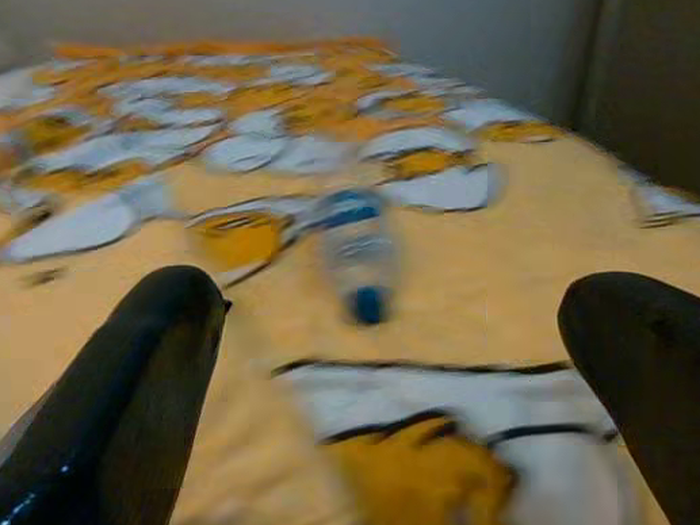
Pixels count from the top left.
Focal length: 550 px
Q: Please identify which of the blanket at pixel (534, 250) and the spot at pixel (553, 508) is nearest the camera.
Options: the blanket at pixel (534, 250) | the spot at pixel (553, 508)
A: the spot at pixel (553, 508)
Q: Please identify which of the spot at pixel (261, 221) and the small plastic bottle at pixel (358, 259) is nearest the camera.
Options: the small plastic bottle at pixel (358, 259) | the spot at pixel (261, 221)
A: the small plastic bottle at pixel (358, 259)
Q: Please identify which of the spot at pixel (360, 202) and the spot at pixel (509, 153) is nearest the camera.
Options: the spot at pixel (509, 153) | the spot at pixel (360, 202)
A: the spot at pixel (360, 202)
Q: Please identify which of the spot at pixel (332, 387) and the spot at pixel (329, 187) is nearest the camera.
Options: the spot at pixel (329, 187) | the spot at pixel (332, 387)
A: the spot at pixel (332, 387)
Q: Less than 200 millimetres between the lens and the spot at pixel (439, 314)?
Options: No | Yes
A: No
Q: How far from the small plastic bottle at pixel (358, 259) is the blanket at pixel (534, 250)?
Options: 285 millimetres | 149 millimetres
A: 149 millimetres
